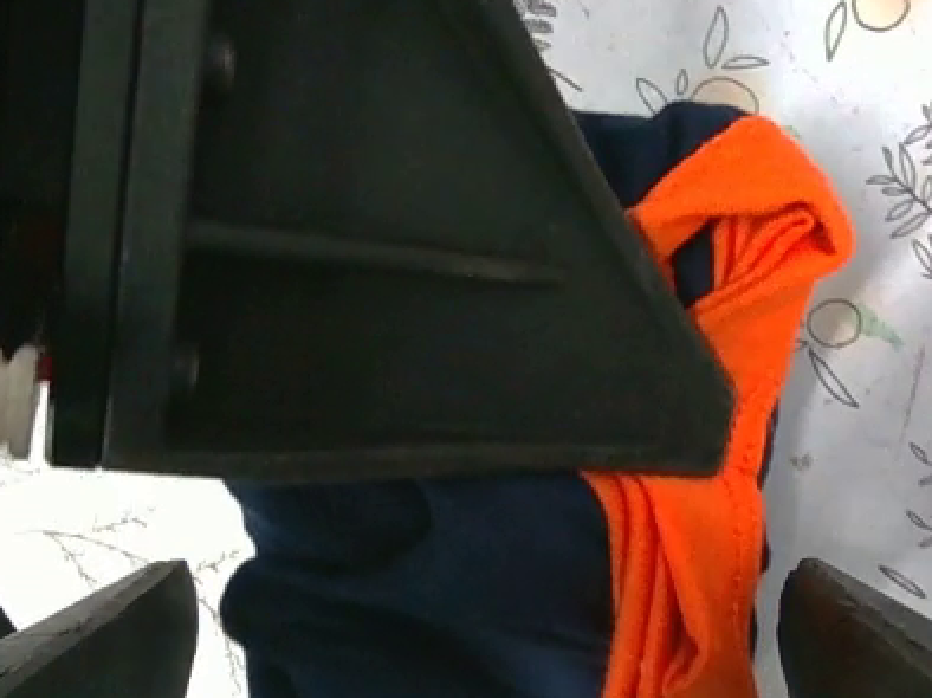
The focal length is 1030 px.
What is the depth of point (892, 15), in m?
0.164
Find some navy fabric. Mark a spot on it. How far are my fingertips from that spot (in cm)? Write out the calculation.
Where the fingertips would meet: at (482, 585), depth ≈ 14.9 cm
Navy fabric: at (417, 595), depth ≈ 13.3 cm
Forward = object depth − fingertip depth = 13.3 − 14.9 = -1.6 cm
Right of the fingertips ≈ -0.8 cm
Down from the fingertips ≈ -0.1 cm
Total distance = √(forward² + right² + down²) = √((-1.6)² + (-0.8)² + (-0.1)²) = 1.8 cm
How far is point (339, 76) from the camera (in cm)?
10.3
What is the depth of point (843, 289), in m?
0.166
